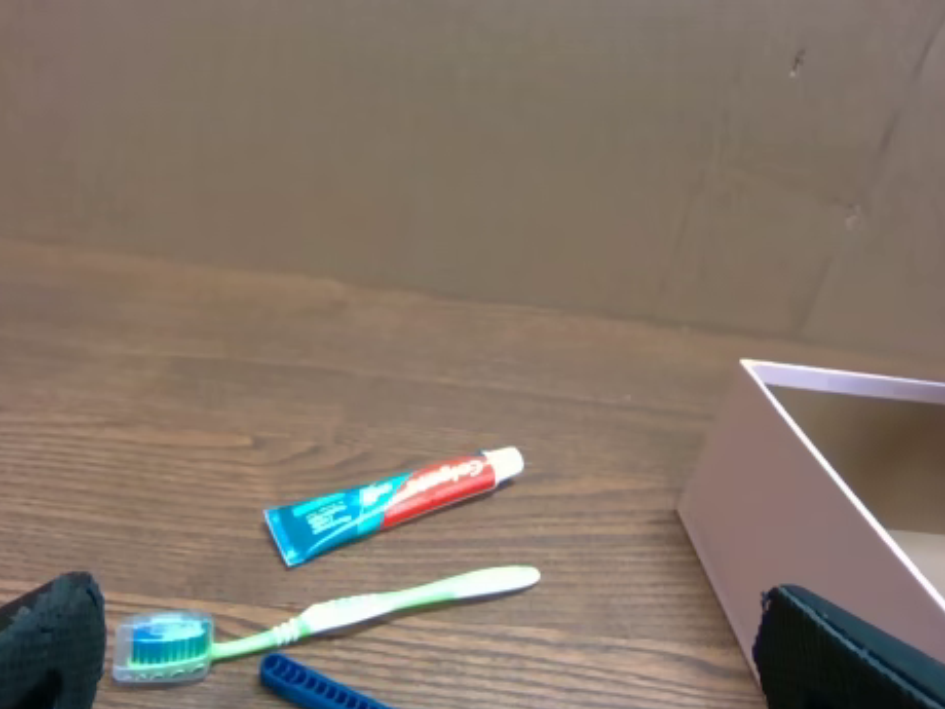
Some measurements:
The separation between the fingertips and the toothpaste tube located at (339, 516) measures 24 centimeters.
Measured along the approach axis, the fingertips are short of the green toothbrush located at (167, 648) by 11 centimeters.
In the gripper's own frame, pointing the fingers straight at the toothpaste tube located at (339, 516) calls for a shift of 5 centimeters to the left and 14 centimeters down.
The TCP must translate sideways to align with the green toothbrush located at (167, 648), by 10 centimeters to the left.
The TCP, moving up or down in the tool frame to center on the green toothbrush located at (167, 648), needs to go 13 centimeters down.
